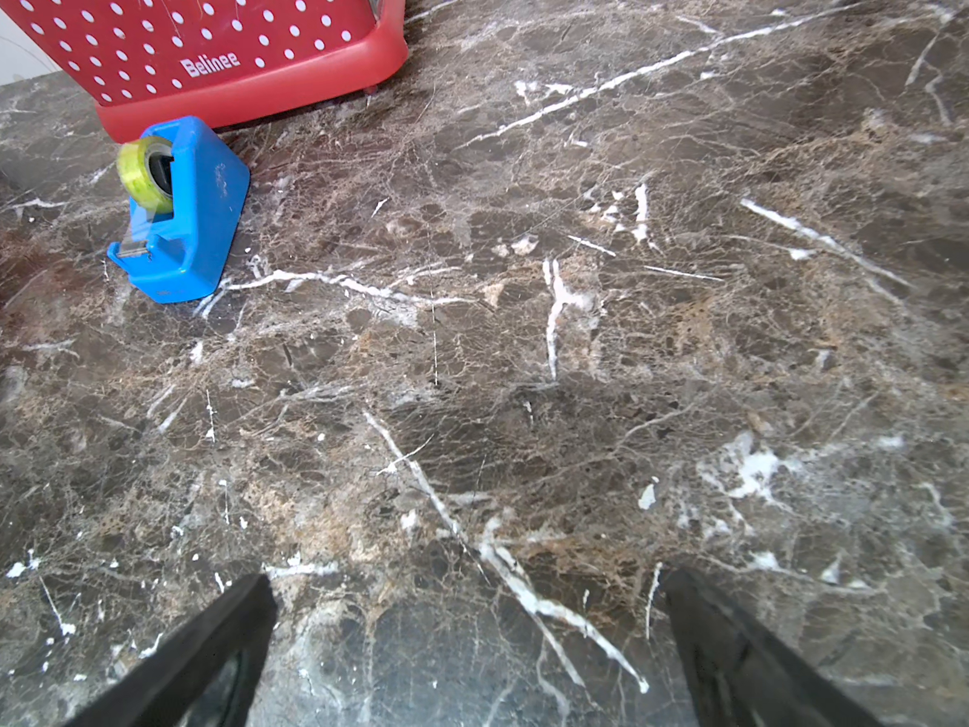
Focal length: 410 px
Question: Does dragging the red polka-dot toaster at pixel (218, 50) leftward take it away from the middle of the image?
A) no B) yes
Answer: B

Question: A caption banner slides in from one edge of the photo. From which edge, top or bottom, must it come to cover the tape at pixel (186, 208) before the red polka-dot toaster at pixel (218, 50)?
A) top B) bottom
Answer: B

